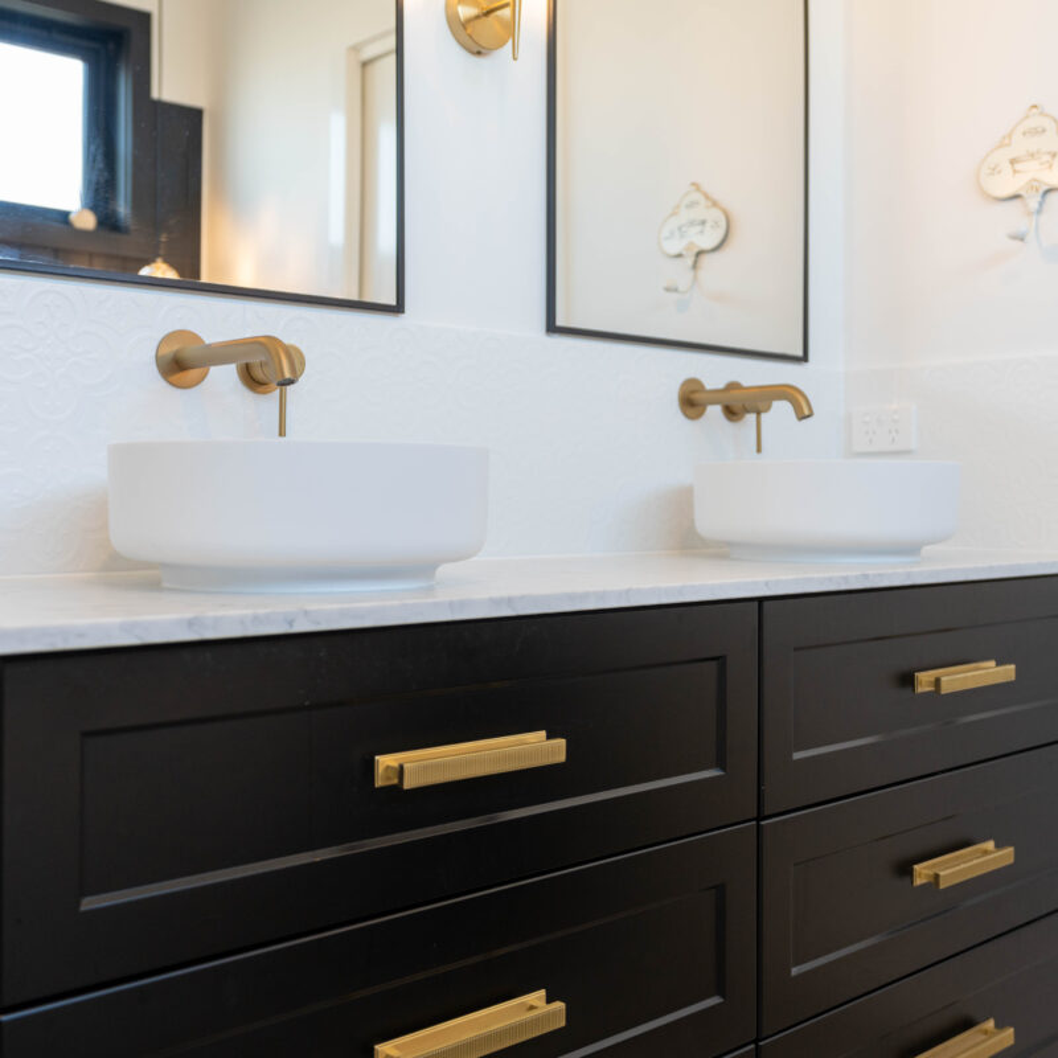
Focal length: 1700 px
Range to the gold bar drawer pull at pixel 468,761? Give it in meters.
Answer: Looks like 1.618 m.
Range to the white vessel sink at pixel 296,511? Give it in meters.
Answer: Looks like 1.640 m.
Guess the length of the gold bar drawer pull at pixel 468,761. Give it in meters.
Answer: That's around 0.183 m.
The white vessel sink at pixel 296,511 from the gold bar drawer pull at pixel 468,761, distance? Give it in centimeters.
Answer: approx 29.1 cm
